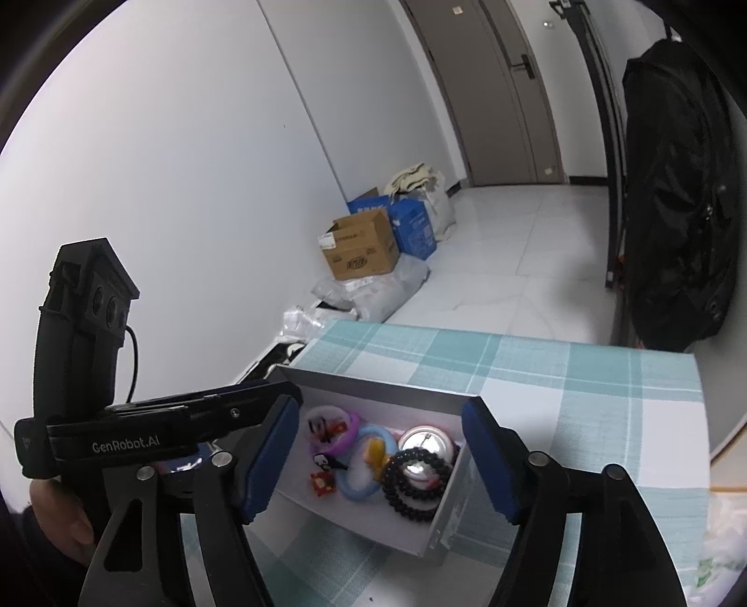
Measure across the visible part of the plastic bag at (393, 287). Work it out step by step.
Physical size ≈ 40.6 cm
Edge pixels: (334, 306), (427, 277)
Size in the image = √((427 − 334)² + (306 − 277)²) = 97 px
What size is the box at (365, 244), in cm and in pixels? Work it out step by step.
Physical size ≈ 28.8 cm
Edge pixels: (326, 258), (393, 235)
Size in the image = √((393 − 326)² + (258 − 235)²) = 71 px
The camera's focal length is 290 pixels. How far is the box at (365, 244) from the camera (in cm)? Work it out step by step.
Distance from the camera = focal length × physical size / size in the image = 290 × 28.8 / 71 = 117.6 cm
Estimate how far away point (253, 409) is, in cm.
12.1
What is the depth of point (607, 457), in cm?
13.6
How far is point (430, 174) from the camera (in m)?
1.27
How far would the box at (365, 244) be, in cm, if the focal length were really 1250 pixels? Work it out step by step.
Distance from the camera = focal length × physical size / size in the image = 1250 × 28.8 / 71 = 507.0 cm
